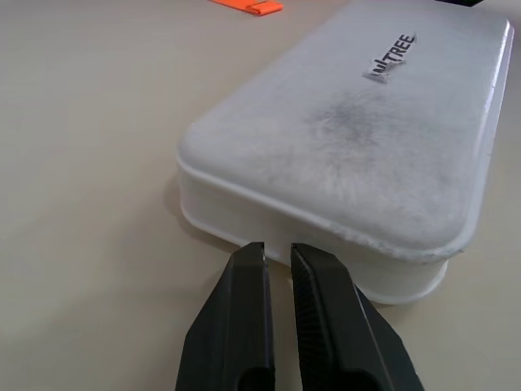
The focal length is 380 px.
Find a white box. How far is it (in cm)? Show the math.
Pixel: (351, 150)
Edge pixels: (209, 112), (487, 166)
Apparent span = √((487 − 209)² + (166 − 112)²) = 283 px
True span ≈ 8.6 cm
Depth = focal length × true span / apparent span = 380 × 8.6 / 283 = 11.5 cm
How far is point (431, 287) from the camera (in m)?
0.102
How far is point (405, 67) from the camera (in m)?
0.148
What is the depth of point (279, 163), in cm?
10.1
